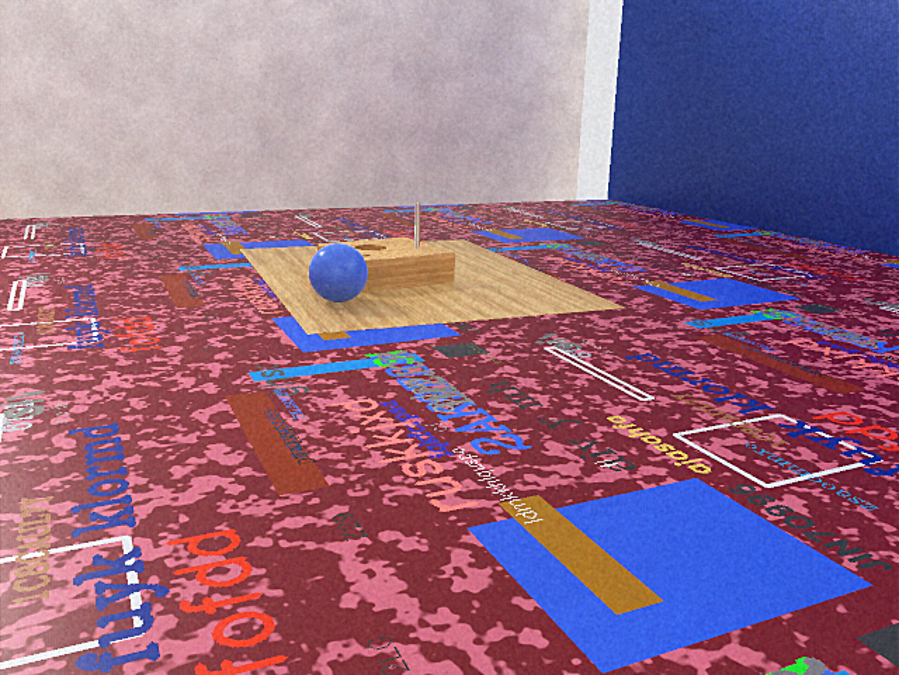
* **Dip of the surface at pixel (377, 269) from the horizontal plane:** 90°
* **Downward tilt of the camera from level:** 16°
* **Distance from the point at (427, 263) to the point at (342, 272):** 4 in
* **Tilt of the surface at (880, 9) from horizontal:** 90°
